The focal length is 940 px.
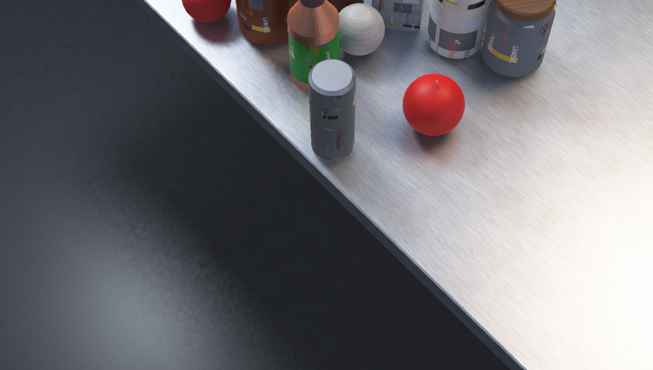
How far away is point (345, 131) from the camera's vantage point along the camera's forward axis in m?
1.10

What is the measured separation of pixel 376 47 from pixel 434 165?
18.1cm

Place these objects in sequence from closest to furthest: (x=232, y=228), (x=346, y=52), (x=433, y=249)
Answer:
(x=433, y=249)
(x=346, y=52)
(x=232, y=228)

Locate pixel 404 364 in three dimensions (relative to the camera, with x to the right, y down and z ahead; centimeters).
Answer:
(14.6, 33.7, 177.1)

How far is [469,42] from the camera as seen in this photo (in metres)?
1.20

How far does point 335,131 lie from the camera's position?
109.3cm

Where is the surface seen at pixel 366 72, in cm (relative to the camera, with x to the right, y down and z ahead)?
(5.1, -14.5, 122.4)

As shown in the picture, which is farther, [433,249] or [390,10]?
[390,10]

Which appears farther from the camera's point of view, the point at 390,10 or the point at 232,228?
the point at 232,228

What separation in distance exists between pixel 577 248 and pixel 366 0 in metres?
0.45

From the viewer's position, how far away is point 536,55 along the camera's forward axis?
3.881 feet

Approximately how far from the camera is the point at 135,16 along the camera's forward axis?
226.1 centimetres

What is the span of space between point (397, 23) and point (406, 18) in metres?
0.02

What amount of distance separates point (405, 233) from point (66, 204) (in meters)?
1.08

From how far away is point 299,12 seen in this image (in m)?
1.11

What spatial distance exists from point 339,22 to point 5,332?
101.2cm

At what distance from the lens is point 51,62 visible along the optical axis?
86.04 inches

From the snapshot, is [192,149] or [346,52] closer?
[346,52]

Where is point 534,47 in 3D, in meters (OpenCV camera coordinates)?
(0.256, -0.170, 1.166)

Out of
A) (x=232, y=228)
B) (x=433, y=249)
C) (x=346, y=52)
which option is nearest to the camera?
(x=433, y=249)

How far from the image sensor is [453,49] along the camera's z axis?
1.21 m

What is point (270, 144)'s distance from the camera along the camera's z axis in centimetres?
205.1

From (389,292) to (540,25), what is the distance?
0.83 m
